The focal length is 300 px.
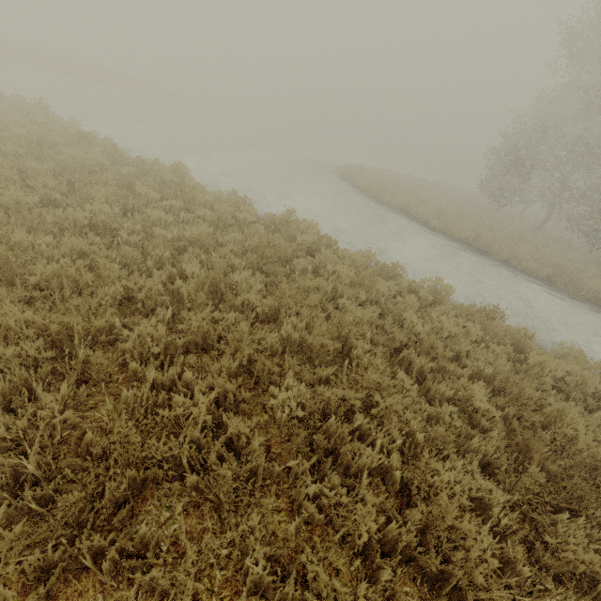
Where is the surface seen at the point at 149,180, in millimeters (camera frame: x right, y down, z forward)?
(-4028, -3200, 8031)

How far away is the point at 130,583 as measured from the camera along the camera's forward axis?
2191 mm

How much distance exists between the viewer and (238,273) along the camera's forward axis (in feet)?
17.2

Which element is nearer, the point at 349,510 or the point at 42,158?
the point at 349,510

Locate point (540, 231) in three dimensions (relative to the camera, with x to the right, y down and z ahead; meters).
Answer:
(17.74, -5.10, 22.22)

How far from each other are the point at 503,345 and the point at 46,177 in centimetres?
1032

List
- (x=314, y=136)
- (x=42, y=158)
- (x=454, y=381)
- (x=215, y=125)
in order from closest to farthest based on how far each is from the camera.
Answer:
(x=454, y=381), (x=42, y=158), (x=215, y=125), (x=314, y=136)

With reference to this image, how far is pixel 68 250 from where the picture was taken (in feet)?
15.3

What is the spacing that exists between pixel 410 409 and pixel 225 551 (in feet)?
8.55

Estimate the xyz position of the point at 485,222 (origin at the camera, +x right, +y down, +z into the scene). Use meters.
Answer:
(11.70, -4.95, 18.95)

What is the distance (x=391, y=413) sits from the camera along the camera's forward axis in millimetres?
3785

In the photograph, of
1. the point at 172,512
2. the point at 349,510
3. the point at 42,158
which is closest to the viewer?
the point at 172,512

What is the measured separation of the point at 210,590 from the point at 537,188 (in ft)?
93.6

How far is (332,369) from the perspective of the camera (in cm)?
421

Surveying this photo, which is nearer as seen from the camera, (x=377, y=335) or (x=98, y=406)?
(x=98, y=406)

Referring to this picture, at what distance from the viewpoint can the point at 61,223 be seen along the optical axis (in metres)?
5.54

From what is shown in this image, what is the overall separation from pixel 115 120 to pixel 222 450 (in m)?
21.9

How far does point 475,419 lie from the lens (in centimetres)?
451

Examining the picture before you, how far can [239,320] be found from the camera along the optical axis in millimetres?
4738

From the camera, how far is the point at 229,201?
8.87 metres

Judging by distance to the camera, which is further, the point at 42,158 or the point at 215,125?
the point at 215,125

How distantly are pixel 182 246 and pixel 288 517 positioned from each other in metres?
5.20

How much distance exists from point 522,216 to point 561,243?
9.46m
